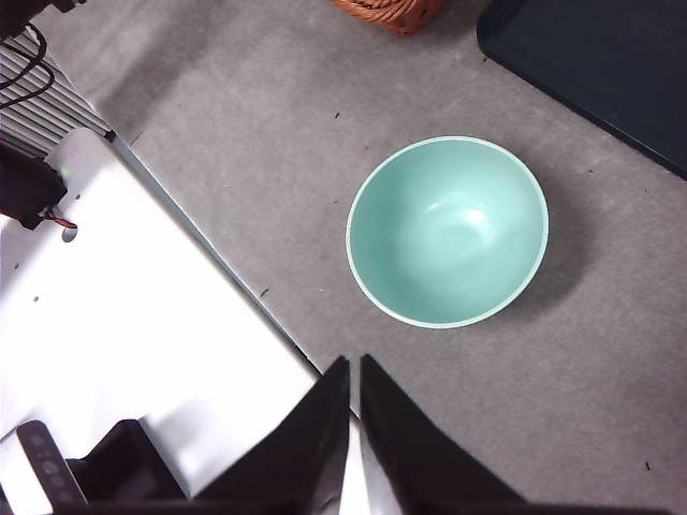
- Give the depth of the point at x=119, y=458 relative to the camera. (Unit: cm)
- ~35.2 cm.
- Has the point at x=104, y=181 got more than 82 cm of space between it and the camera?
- No.
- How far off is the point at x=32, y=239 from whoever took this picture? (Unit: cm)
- ~48.4 cm.
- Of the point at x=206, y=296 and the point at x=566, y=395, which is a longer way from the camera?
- The point at x=206, y=296.
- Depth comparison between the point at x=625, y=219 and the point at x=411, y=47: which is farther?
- The point at x=411, y=47.
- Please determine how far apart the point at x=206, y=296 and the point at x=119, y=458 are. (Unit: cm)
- ~13.2 cm.
